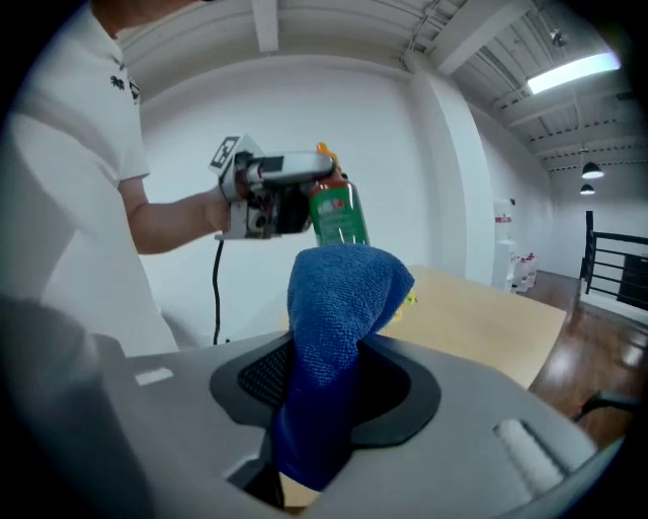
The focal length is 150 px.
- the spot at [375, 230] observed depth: 1.02 meters
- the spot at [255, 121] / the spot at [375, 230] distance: 1.17 meters
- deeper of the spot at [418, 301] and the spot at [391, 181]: The spot at [391, 181]
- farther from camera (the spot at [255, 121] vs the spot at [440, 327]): The spot at [255, 121]
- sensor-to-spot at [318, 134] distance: 0.90 meters
